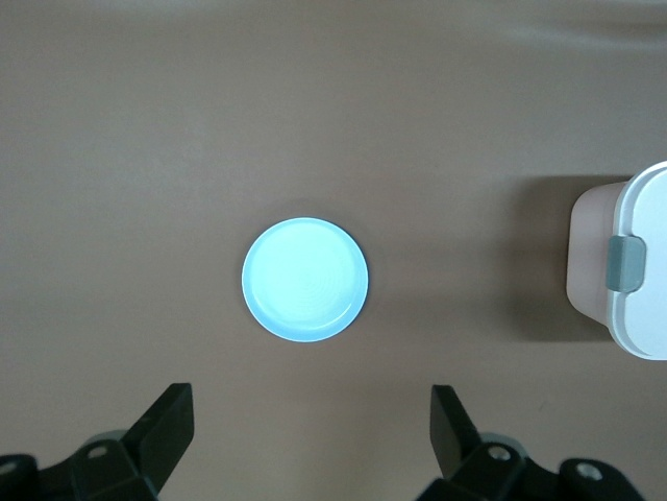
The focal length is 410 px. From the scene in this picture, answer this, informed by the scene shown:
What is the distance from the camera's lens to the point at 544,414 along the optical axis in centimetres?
65.1

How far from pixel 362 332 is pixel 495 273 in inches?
8.84

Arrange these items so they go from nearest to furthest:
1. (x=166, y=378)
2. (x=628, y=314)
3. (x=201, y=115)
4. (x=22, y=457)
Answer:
1. (x=22, y=457)
2. (x=628, y=314)
3. (x=201, y=115)
4. (x=166, y=378)

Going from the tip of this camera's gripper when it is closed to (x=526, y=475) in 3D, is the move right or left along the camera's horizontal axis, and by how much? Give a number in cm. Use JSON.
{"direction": "right", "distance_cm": 5.8}

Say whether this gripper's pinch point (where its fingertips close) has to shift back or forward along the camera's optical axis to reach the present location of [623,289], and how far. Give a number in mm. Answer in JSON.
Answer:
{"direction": "forward", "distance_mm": 304}

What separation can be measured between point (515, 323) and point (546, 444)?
0.705 feet

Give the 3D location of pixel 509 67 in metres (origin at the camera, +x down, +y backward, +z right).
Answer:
(-0.273, -0.585, 0.252)

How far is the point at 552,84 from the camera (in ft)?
1.933

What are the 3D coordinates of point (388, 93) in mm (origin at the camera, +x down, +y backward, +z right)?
(-234, -585, 75)

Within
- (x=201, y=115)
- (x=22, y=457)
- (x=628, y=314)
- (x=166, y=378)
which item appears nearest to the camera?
(x=22, y=457)

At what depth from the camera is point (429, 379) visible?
0.639 m

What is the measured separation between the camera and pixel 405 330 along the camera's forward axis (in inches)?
24.74

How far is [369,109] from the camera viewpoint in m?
0.587

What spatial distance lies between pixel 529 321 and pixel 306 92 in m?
0.488

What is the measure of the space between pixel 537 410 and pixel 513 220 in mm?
312

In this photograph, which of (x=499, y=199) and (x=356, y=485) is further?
(x=356, y=485)

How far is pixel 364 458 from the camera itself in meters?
0.652

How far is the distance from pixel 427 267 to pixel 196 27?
483 millimetres

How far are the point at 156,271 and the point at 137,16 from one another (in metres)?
0.364

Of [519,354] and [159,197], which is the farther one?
[519,354]

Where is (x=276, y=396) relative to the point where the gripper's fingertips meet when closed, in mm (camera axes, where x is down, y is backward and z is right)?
(160, -471, -84)

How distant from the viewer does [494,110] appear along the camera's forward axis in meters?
0.591

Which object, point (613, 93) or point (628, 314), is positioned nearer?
point (628, 314)

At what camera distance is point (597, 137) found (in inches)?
23.61

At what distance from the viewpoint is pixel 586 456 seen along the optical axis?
662mm

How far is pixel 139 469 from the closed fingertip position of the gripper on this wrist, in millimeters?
70

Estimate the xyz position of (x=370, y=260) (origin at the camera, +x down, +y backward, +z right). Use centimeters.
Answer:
(0.8, -61.4, 5.1)
